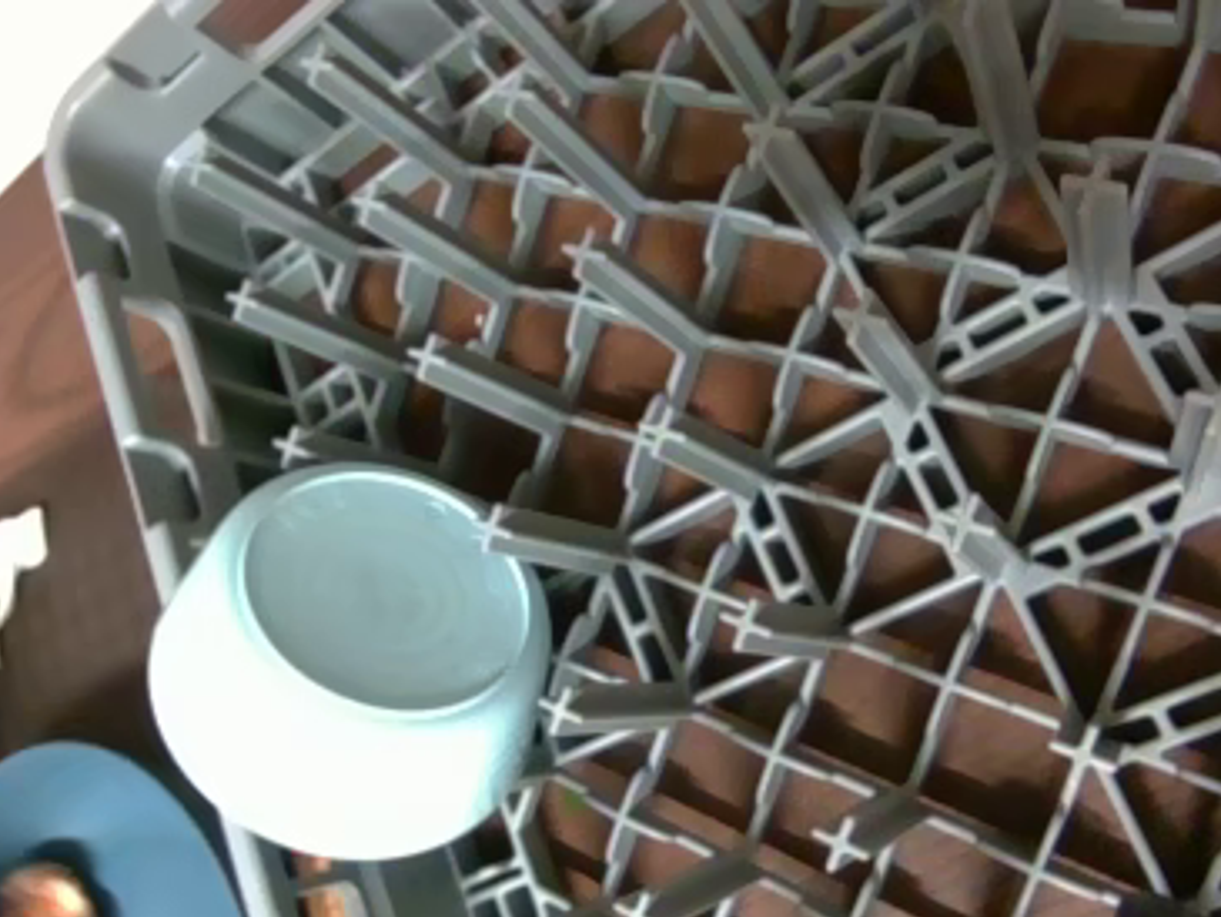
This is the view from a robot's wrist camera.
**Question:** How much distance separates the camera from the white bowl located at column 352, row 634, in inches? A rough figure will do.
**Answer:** 11

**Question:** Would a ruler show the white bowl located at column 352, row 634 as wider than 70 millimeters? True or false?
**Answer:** True

